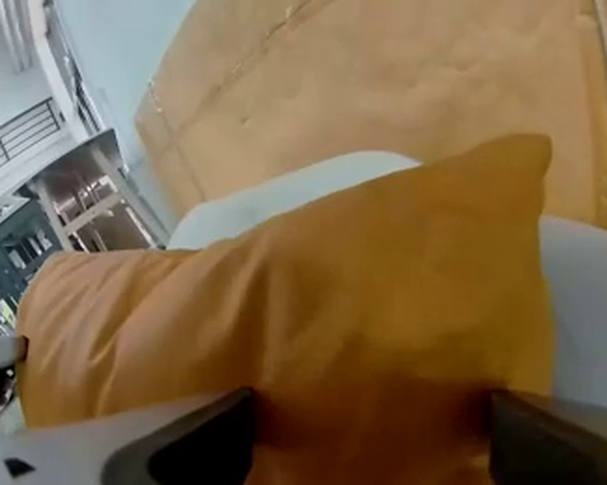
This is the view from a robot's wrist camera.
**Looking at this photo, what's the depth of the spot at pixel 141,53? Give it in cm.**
about 105.7 cm

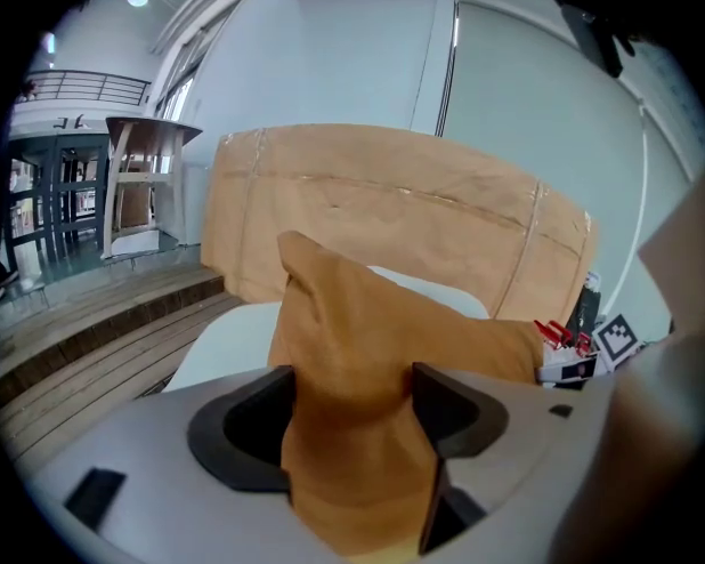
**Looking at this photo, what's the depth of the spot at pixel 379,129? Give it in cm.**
about 51.8 cm

